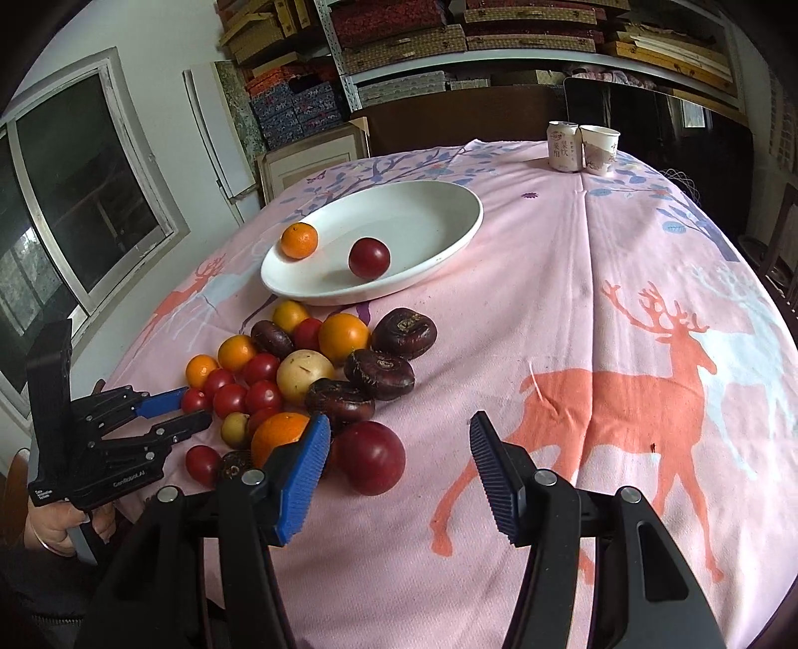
required jaw opening for the larger dark red fruit (millimeters) ... 39
the paper cup camera range (millimeters) ... 349
the larger dark red fruit range from camera (millimeters) ... 142
